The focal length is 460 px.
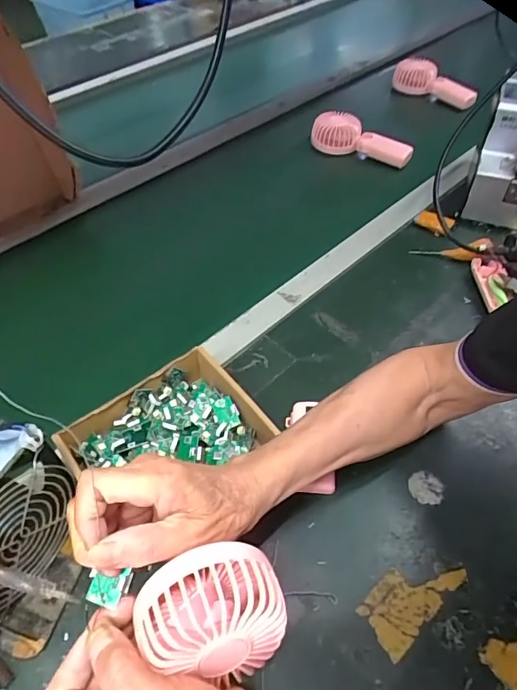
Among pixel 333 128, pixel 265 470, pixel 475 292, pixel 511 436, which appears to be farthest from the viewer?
pixel 333 128

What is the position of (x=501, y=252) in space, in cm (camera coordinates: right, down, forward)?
(31.1, -11.8, 58.8)

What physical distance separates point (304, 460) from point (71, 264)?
1.594ft

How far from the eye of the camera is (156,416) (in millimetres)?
454

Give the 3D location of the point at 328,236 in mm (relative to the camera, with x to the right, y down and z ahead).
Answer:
(118, -185, 783)

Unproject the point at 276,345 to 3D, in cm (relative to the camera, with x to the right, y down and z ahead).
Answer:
(2.1, 0.0, 54.0)

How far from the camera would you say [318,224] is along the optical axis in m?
0.76

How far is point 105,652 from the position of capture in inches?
9.81

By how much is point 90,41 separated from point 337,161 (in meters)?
0.76

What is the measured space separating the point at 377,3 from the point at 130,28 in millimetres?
675

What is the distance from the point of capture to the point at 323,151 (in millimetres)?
807

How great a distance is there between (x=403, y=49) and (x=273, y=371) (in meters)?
0.98

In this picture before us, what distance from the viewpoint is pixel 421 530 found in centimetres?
41.0

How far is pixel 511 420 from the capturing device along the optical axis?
0.47m

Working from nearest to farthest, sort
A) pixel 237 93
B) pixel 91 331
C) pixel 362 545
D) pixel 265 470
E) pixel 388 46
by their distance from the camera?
pixel 265 470 < pixel 362 545 < pixel 91 331 < pixel 237 93 < pixel 388 46

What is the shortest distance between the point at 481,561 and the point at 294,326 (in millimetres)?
302

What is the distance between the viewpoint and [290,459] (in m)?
0.35

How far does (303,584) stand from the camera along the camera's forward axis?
38.2 cm

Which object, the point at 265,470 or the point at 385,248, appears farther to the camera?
the point at 385,248

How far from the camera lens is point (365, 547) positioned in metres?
0.40

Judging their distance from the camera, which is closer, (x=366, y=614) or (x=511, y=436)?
(x=366, y=614)

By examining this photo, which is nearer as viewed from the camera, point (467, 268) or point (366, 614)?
point (366, 614)

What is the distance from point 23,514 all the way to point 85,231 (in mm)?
457
